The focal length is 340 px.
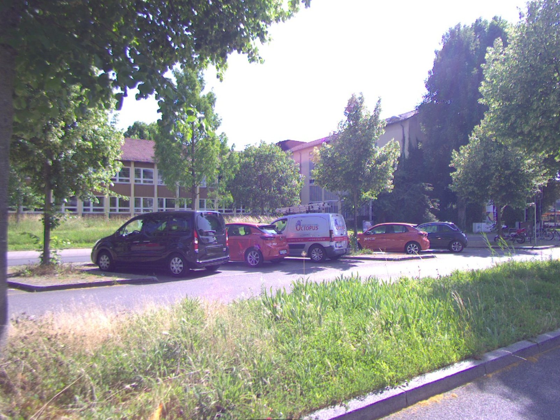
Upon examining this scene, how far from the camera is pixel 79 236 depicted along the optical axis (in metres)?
17.3

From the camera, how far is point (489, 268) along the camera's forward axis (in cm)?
770

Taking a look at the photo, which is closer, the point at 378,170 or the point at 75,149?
the point at 75,149

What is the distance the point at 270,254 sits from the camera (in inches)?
435

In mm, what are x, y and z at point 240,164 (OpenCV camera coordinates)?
(-4070, -4464, 35257)

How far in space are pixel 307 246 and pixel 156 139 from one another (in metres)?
19.6

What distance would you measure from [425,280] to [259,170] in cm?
2835

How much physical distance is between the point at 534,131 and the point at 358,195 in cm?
775

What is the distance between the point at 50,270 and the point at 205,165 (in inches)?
729

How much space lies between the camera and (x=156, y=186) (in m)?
44.5

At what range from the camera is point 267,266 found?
10623mm

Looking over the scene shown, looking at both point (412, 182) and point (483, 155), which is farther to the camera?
point (412, 182)

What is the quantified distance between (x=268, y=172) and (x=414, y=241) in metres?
23.5

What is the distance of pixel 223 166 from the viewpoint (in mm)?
28887

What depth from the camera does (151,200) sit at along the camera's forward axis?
145 feet

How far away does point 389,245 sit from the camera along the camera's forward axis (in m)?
15.4

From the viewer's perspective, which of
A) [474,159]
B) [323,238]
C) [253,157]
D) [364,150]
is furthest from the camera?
[253,157]

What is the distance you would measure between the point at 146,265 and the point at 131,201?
35292 millimetres

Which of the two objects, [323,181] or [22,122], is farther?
[323,181]

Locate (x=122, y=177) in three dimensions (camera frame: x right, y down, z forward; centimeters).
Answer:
(-1956, -387, 4257)

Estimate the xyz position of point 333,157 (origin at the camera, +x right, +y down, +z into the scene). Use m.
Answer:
(2.20, -2.08, 14.32)

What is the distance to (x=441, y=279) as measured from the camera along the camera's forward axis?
20.3ft

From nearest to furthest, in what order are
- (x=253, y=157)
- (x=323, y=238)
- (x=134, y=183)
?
1. (x=323, y=238)
2. (x=253, y=157)
3. (x=134, y=183)
